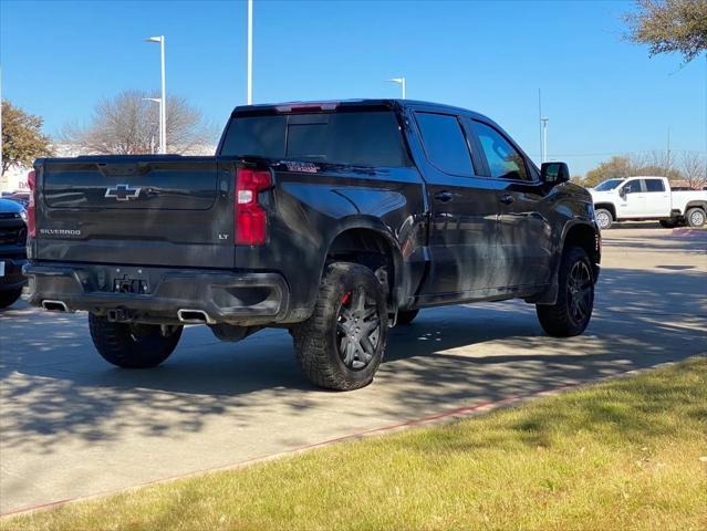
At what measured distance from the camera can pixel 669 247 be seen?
24547 mm

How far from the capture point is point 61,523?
4023 mm

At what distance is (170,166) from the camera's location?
602 cm

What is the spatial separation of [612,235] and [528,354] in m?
24.4

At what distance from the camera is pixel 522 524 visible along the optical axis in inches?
151

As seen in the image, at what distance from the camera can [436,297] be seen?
7527mm

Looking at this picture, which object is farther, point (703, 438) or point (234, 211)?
point (234, 211)

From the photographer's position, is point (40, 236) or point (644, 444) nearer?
point (644, 444)

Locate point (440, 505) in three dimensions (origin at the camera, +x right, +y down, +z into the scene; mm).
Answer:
(378, 1036, 4059)

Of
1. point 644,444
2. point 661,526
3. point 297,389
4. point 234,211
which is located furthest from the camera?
point 297,389

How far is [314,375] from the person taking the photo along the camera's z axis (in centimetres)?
662

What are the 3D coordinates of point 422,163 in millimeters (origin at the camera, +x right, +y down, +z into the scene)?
(545, -813, 7457)

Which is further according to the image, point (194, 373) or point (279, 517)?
point (194, 373)

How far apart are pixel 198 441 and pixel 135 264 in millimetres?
1346

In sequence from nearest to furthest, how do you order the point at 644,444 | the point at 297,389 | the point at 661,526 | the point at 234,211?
1. the point at 661,526
2. the point at 644,444
3. the point at 234,211
4. the point at 297,389

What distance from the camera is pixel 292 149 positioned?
7.96m

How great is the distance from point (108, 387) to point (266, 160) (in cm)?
230

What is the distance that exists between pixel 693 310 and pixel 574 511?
8043 mm

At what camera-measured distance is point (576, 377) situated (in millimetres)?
7281

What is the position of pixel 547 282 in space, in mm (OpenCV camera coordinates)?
(1841, 163, 8922)

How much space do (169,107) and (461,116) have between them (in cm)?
5514

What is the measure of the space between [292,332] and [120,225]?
1.40 meters

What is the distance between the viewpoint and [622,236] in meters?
31.0
